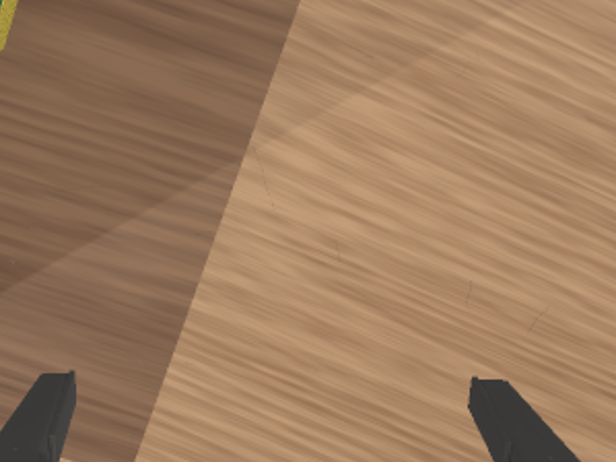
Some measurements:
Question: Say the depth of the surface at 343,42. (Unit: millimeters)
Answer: It's roughly 417 millimeters from the lens.

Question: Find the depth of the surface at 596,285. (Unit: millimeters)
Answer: It's 465 millimeters away.

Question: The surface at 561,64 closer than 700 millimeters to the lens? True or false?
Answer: True.

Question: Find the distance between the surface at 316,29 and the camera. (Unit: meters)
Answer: The surface at 316,29 sits about 0.415 meters away.

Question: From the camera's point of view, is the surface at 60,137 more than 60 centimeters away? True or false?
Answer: False.

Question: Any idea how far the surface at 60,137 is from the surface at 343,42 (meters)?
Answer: Around 0.140 meters.

